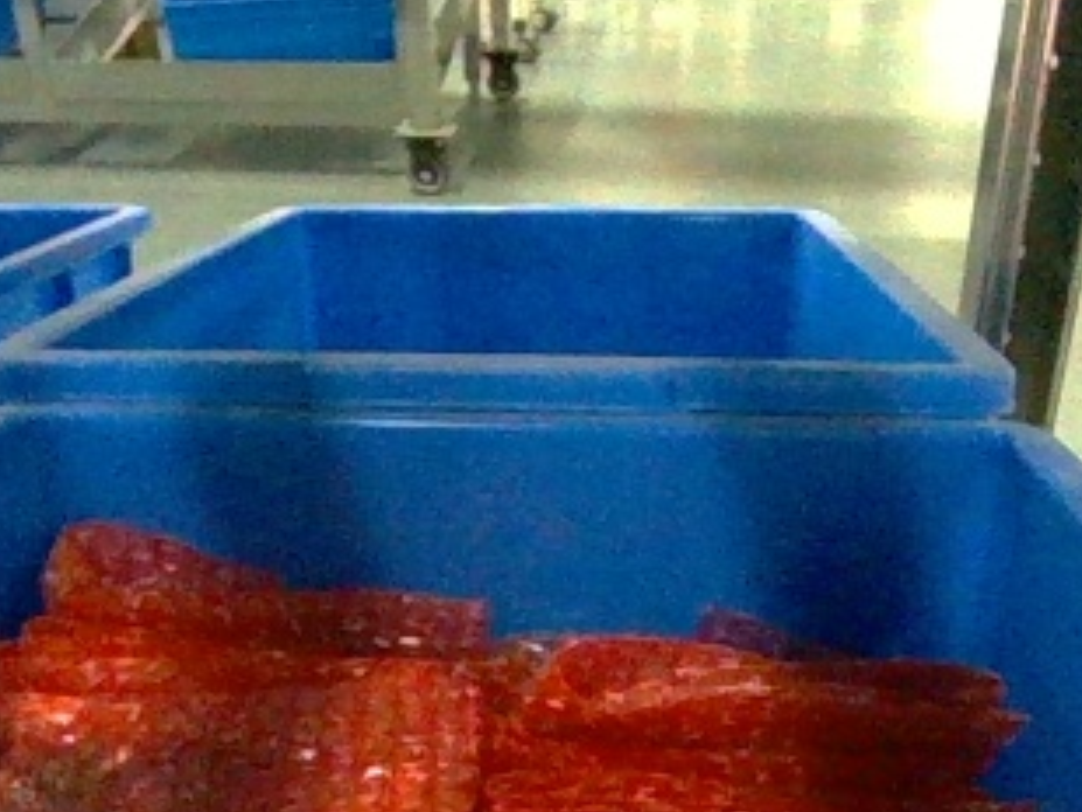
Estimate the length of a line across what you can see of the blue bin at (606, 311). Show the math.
Real size ~ 35.1 cm
Opposite edges: (79, 305), (951, 315)
Size in the image = sqrt((951 - 79)**2 + (315 - 305)**2) = 872 px
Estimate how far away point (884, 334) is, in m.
0.619
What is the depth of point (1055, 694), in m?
0.380
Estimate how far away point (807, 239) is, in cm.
84.4
